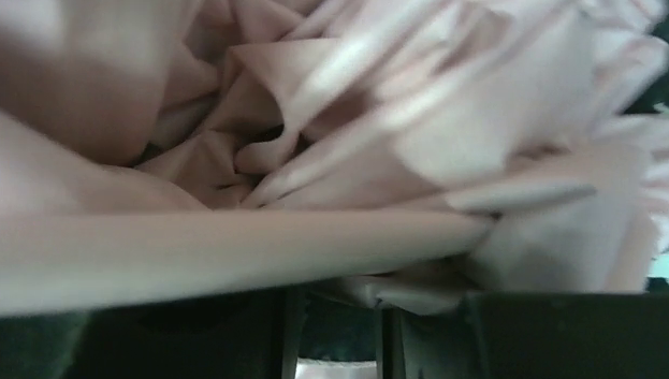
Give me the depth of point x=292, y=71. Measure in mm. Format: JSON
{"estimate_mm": 102}

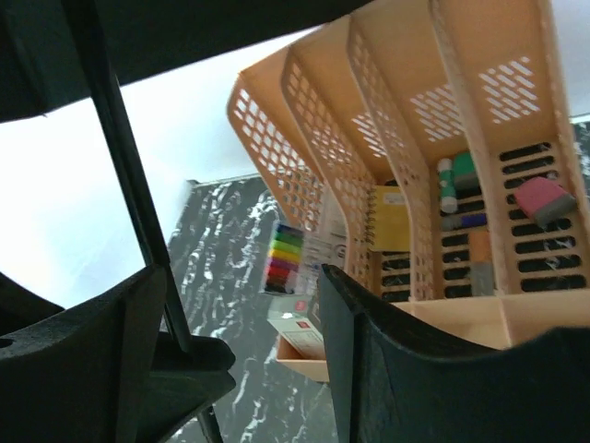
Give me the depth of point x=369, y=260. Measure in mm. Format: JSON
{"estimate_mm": 568}

